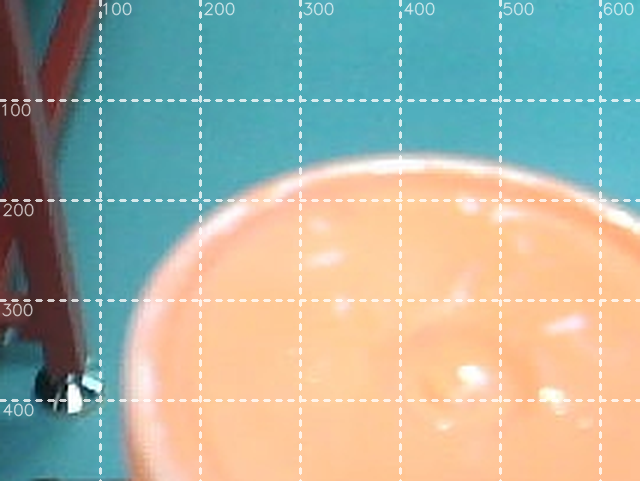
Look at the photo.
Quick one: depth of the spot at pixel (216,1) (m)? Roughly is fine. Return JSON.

{"answer_m": 1.93}

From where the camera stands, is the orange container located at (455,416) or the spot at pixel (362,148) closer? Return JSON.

{"answer": "orange container located at (455,416)"}

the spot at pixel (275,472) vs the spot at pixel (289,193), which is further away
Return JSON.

{"answer": "spot at pixel (289,193)"}

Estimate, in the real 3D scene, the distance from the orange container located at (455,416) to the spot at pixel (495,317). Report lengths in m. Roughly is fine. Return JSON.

{"answer_m": 0.01}

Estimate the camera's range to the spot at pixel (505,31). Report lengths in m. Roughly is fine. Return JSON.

{"answer_m": 1.89}

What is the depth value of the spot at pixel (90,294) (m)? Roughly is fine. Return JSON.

{"answer_m": 1.51}

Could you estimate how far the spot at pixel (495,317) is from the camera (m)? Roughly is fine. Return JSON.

{"answer_m": 0.10}

